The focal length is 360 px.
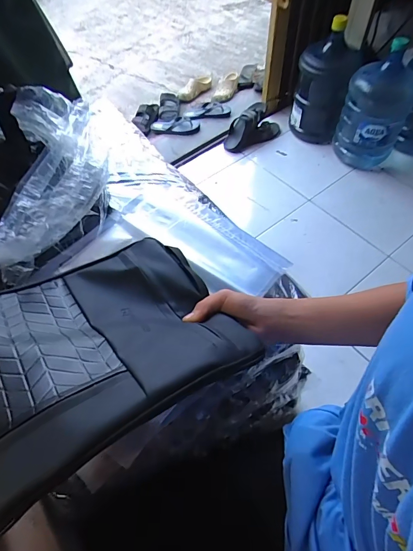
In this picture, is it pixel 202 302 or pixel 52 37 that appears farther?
pixel 52 37

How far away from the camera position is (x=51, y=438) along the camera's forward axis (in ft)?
0.91

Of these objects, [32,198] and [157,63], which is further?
[157,63]

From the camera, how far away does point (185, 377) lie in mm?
317

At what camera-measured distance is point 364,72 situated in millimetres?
1379

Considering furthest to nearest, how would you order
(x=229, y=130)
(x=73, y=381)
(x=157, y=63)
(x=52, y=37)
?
(x=157, y=63)
(x=229, y=130)
(x=52, y=37)
(x=73, y=381)

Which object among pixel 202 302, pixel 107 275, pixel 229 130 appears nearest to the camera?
pixel 202 302

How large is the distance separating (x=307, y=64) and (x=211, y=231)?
117.1 centimetres

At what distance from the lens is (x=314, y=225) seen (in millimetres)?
1461

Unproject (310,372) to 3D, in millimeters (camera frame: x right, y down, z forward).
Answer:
(268, 249, 915)

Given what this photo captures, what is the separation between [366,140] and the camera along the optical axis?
1496 mm

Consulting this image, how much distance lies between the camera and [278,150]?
1.71 meters

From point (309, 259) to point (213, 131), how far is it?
2.999 ft

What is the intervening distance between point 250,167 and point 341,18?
0.66 metres

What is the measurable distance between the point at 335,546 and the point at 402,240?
126.5cm

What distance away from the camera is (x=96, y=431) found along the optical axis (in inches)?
11.02

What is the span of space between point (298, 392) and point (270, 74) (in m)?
1.61

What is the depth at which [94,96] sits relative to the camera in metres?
2.34

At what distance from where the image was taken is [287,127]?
1811 millimetres

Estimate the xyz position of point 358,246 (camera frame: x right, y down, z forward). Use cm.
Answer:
(59.7, -11.4, 140.1)

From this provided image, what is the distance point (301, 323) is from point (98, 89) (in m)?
2.54

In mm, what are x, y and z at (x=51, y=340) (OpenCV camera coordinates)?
(-163, 69, 374)
